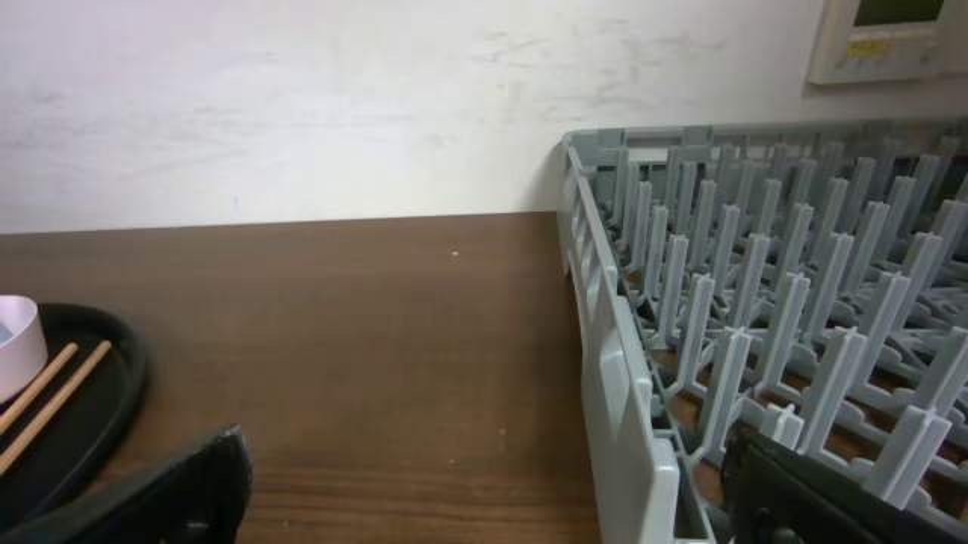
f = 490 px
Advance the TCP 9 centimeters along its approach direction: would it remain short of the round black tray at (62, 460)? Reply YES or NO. YES
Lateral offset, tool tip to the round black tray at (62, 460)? left by 26.5 centimeters
